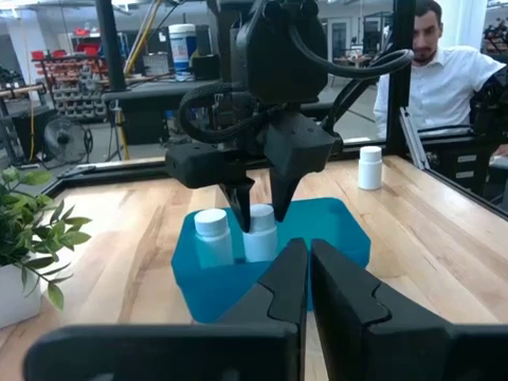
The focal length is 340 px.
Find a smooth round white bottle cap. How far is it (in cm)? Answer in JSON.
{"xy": [212, 227], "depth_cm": 37.7}
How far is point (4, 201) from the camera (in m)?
0.334
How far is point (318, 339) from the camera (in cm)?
30.7
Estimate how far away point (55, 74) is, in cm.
354.8
